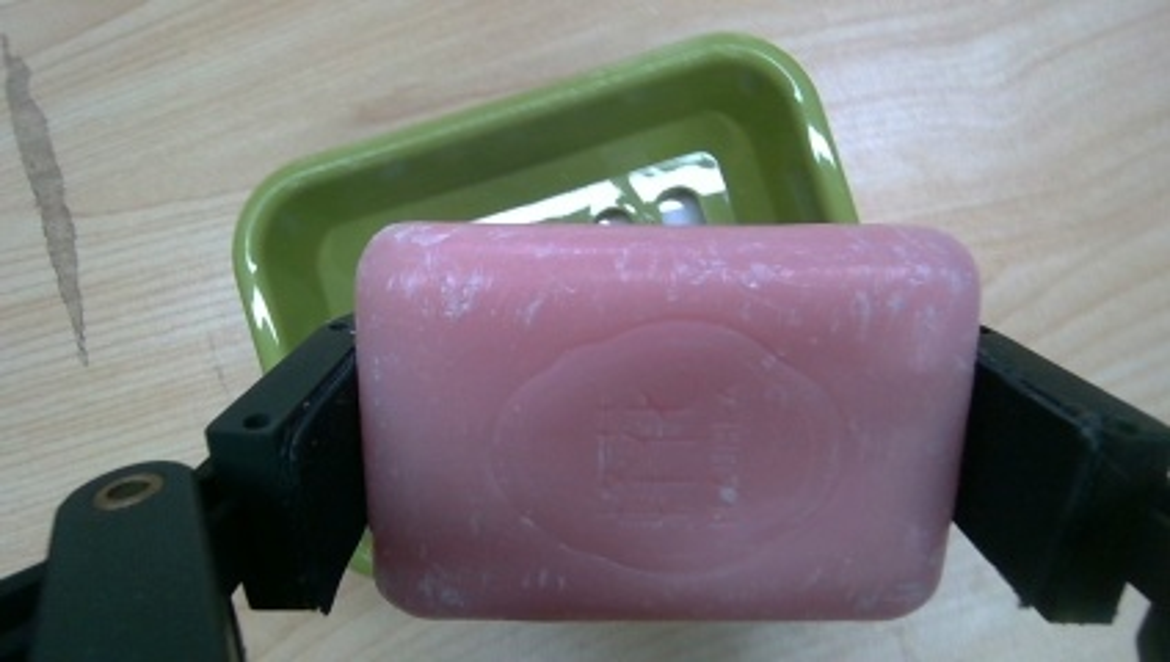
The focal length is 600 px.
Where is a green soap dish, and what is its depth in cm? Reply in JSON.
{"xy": [680, 139], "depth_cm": 14.9}
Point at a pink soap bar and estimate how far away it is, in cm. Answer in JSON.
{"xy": [663, 398], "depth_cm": 6.9}
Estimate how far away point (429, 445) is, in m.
0.072
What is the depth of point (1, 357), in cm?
16.6
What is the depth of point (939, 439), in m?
0.072
